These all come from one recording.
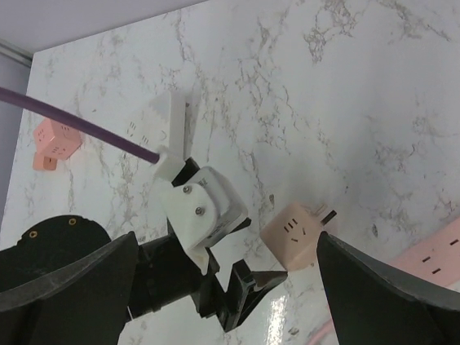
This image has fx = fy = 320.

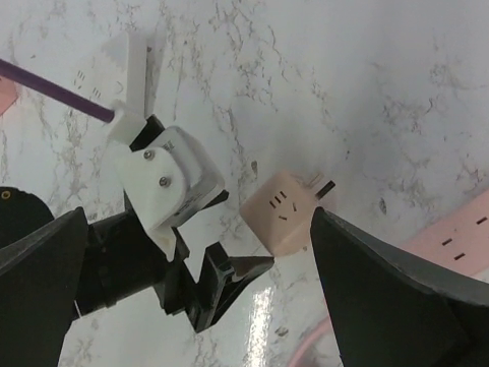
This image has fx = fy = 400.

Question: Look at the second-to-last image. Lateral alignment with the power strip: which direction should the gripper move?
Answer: Right

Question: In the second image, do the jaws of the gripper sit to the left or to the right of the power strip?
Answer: Left

